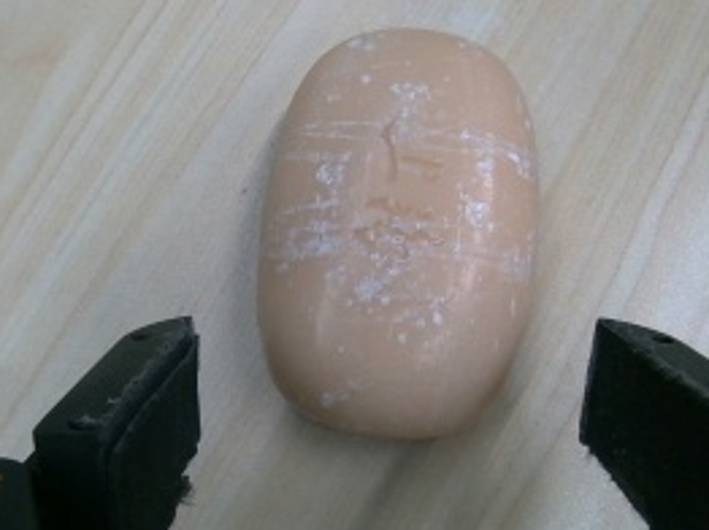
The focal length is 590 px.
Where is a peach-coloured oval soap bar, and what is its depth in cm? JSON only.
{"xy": [393, 271], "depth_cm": 11.2}
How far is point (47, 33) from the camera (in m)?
0.158
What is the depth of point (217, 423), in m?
0.135
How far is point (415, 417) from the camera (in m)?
0.113
